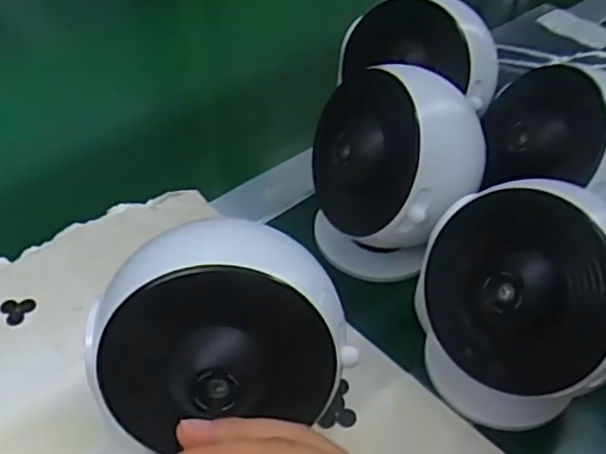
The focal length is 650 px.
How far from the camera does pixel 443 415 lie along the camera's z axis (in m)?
0.35

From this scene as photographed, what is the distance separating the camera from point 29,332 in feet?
1.26

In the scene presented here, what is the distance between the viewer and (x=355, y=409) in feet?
1.15

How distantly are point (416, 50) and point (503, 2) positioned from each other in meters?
0.14

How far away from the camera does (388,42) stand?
1.458 ft

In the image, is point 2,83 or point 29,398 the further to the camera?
point 2,83

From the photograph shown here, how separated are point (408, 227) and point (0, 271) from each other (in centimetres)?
24.8

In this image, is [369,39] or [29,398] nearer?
[29,398]

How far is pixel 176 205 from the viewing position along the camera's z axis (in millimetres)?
447

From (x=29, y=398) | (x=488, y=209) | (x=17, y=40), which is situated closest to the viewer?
(x=488, y=209)

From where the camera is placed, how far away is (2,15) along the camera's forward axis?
1331mm

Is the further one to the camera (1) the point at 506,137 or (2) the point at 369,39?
(2) the point at 369,39

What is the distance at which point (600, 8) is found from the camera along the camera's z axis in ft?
2.38

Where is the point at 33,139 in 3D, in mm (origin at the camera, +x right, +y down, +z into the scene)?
(-585, -191, 1441)

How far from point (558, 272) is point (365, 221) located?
0.12 m

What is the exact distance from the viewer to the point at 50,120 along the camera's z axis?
143.5 centimetres

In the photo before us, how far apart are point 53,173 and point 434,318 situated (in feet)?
4.28

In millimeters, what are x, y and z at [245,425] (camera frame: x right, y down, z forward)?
(-20, 71, 231)

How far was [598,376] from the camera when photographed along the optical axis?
0.28m

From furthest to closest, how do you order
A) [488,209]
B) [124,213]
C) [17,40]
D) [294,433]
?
[17,40] > [124,213] > [488,209] > [294,433]

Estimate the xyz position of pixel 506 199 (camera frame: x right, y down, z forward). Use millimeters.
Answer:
(98, -13, 307)

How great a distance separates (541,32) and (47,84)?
3.807ft
